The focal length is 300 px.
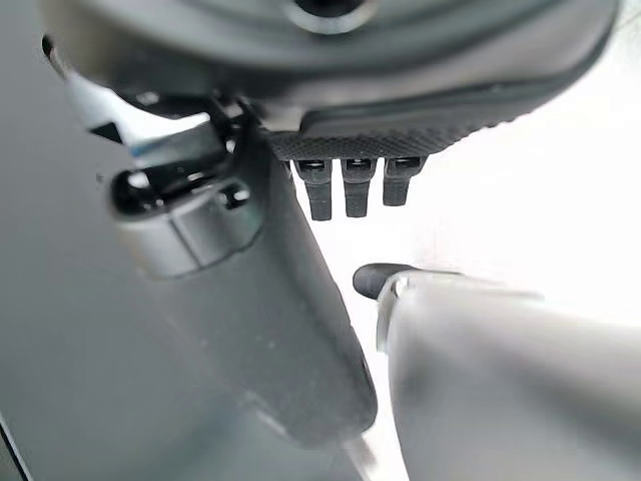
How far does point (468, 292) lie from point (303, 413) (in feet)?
0.448

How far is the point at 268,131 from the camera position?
0.073 m

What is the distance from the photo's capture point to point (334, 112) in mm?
68

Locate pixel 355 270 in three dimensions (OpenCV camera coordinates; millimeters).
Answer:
(69, 39, 585)

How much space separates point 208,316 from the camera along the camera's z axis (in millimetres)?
67

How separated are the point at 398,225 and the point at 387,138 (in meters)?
0.496

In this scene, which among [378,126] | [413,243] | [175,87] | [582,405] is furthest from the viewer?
[413,243]

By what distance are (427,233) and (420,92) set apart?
0.521 metres

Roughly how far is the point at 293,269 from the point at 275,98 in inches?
1.48

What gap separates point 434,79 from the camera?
6.2 centimetres

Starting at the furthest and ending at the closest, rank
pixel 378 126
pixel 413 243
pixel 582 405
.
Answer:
pixel 413 243, pixel 582 405, pixel 378 126

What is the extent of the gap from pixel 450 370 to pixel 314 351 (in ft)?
0.264

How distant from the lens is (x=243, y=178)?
0.060 m

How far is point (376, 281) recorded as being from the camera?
0.558 meters

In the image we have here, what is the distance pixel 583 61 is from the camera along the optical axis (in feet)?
0.216

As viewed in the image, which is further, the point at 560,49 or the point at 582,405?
the point at 582,405

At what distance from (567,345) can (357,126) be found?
0.452 feet

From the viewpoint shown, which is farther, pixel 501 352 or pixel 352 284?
pixel 352 284

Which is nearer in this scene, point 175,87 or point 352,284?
point 175,87

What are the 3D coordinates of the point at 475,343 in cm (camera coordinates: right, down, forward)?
(7.2, 4.3, 14.1)

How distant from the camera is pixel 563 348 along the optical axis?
0.434ft

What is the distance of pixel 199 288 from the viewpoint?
0.062m

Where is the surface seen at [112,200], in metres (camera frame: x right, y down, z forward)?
(-0.041, -0.010, 0.061)
